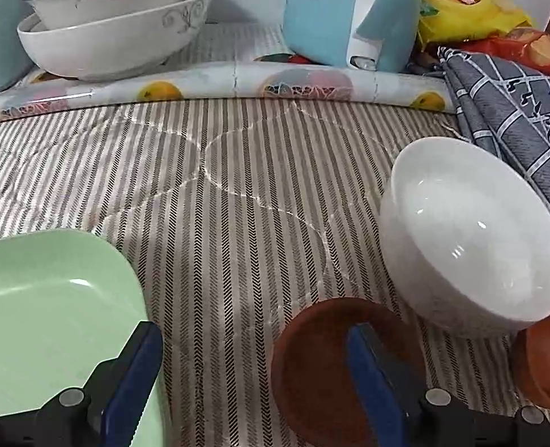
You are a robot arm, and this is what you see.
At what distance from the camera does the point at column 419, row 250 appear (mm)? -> 137 millimetres from the camera.
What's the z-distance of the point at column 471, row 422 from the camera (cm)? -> It's roughly 6.2 centimetres from the lens.
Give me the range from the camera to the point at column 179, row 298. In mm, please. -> It's 178 millimetres away.
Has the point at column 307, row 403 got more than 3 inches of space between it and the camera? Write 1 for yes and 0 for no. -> 1
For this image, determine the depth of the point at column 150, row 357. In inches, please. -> Depth: 3.8 inches.
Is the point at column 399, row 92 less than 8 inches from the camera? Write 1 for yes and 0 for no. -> 0
